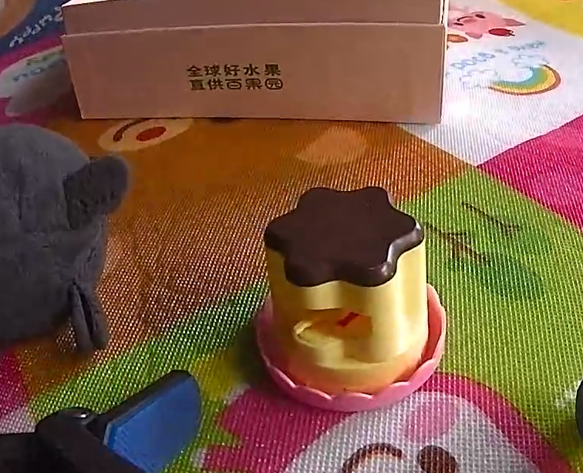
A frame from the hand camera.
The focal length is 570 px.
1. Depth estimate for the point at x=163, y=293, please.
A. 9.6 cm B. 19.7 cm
B
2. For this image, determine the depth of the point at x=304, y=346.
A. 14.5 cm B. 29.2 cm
A
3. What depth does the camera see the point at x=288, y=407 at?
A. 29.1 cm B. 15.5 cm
B
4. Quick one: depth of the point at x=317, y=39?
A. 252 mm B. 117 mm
A
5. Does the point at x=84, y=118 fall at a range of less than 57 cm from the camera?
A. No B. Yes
B
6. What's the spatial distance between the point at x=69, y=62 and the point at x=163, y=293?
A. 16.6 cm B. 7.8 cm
A
